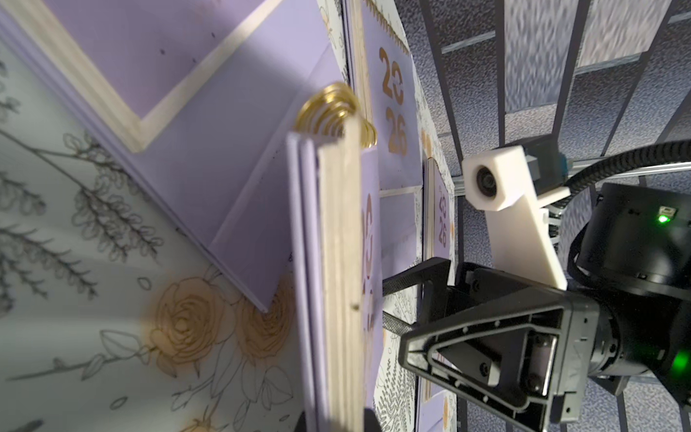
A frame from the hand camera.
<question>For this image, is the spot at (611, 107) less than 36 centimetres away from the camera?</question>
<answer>no</answer>
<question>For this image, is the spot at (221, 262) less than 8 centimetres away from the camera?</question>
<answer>no</answer>
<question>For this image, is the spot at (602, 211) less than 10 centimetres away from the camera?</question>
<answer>no</answer>
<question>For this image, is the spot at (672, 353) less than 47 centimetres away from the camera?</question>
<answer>yes</answer>
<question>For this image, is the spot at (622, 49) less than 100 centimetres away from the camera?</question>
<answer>yes</answer>
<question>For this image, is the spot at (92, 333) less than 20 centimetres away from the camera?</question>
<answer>yes</answer>
